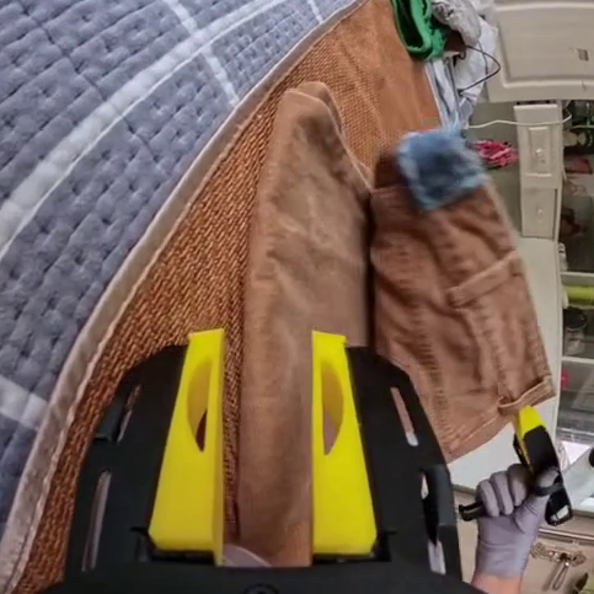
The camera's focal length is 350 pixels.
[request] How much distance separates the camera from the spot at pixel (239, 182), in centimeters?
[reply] It's about 25.7 cm away.
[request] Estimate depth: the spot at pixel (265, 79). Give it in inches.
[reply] Roughly 11.1 in from the viewpoint.
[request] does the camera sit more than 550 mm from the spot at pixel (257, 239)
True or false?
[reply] false
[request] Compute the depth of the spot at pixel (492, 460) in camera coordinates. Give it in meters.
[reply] It's 1.689 m away.
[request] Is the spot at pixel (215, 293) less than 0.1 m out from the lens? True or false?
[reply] false
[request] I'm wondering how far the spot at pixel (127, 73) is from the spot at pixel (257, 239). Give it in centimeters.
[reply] 14.4 cm or so.
